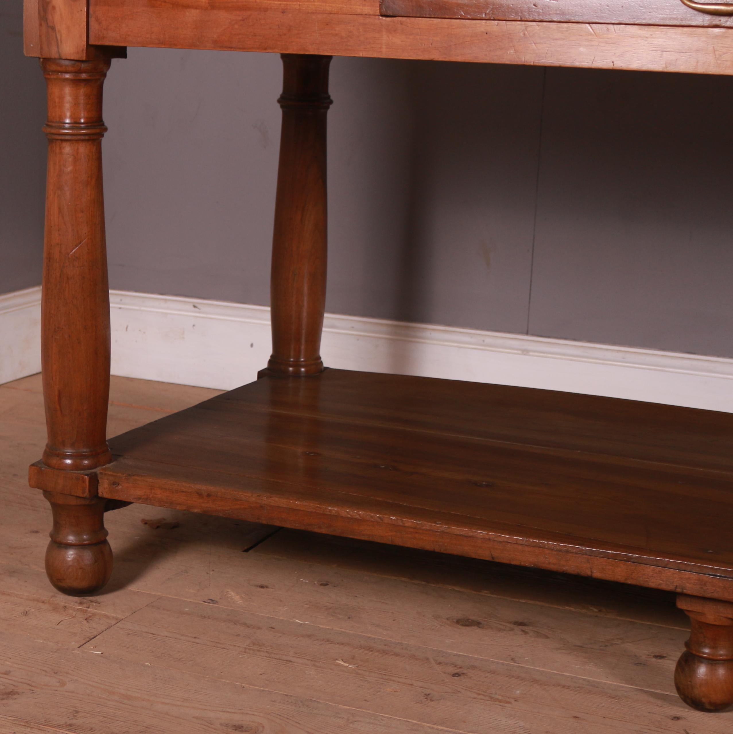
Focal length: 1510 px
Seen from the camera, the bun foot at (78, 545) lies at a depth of 191 centimetres.
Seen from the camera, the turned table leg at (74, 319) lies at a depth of 185 centimetres.
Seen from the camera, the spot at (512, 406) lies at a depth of 223 centimetres.
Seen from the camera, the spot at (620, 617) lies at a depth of 194 centimetres.
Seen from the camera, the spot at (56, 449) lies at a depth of 190 centimetres.
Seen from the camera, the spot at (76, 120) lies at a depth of 180 centimetres.
